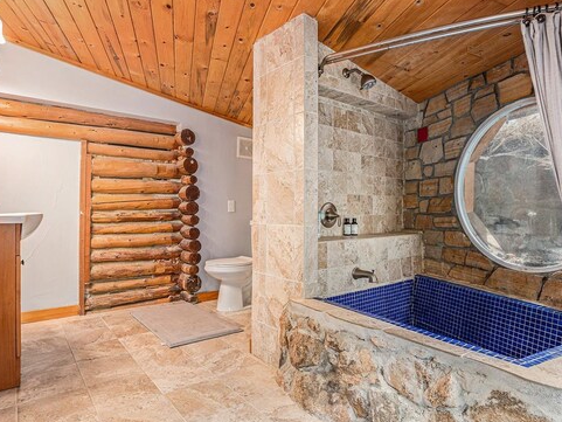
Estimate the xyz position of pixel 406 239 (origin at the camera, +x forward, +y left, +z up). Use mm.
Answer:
(2918, -1029, -231)

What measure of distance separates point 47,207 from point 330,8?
307 cm

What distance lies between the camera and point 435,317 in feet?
9.05

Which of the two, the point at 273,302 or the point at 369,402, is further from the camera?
the point at 273,302

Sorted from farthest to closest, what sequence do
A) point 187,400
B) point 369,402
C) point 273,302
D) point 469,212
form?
1. point 469,212
2. point 273,302
3. point 187,400
4. point 369,402

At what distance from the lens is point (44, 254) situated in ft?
10.7

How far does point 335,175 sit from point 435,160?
0.96 m

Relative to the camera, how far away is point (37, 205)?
320 centimetres

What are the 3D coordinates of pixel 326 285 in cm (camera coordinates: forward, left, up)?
(227, -29, -49)

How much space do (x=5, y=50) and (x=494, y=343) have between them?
4.52m

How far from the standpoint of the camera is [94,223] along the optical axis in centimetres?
348

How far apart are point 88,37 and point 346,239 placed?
2.55m

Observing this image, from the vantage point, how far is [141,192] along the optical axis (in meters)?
3.73

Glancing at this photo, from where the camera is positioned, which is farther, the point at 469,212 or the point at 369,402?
the point at 469,212

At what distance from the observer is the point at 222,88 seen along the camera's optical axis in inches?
131

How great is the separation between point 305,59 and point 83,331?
286 cm

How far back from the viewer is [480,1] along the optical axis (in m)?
1.91

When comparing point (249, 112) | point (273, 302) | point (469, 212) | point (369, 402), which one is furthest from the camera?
point (249, 112)

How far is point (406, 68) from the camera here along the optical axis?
2578mm

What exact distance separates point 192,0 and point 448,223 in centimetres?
247

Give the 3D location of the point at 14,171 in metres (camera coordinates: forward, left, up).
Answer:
(3.08, 2.48, 0.37)

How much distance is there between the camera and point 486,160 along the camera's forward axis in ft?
8.77

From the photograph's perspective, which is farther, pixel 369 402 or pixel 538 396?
pixel 369 402
